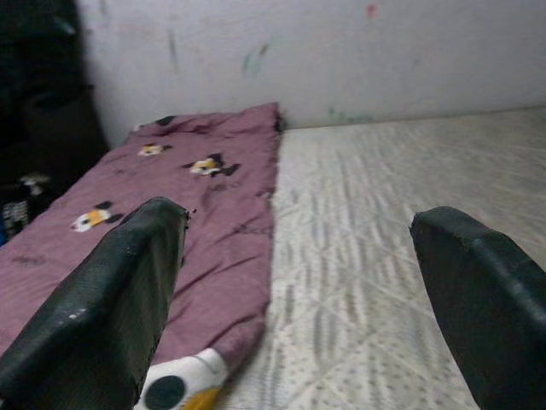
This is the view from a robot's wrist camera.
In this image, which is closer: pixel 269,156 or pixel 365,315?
pixel 365,315
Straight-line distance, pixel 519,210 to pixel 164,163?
100.5 centimeters
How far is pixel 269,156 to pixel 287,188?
20.4 centimeters
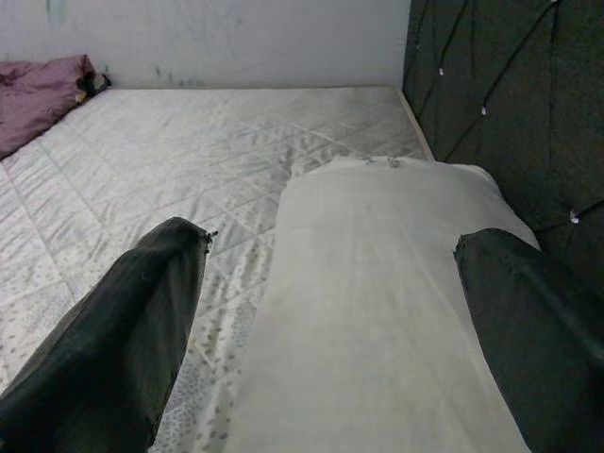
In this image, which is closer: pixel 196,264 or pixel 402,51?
pixel 196,264
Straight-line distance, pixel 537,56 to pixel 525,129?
8.6 centimeters
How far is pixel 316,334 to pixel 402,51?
113.1 centimeters
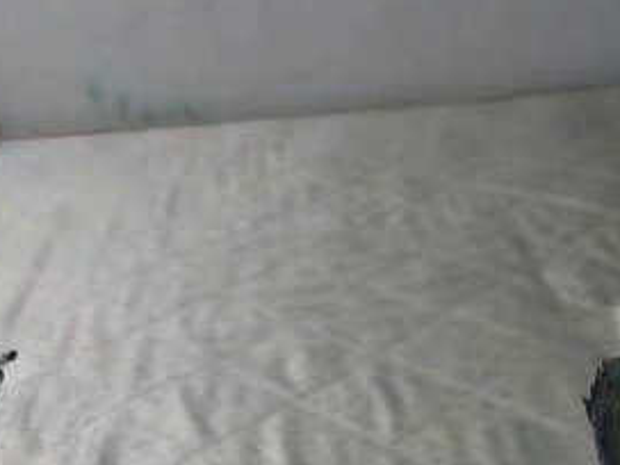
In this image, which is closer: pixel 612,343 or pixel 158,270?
pixel 612,343
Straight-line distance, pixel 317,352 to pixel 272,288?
13.1 centimeters
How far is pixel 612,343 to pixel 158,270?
45.1 centimeters
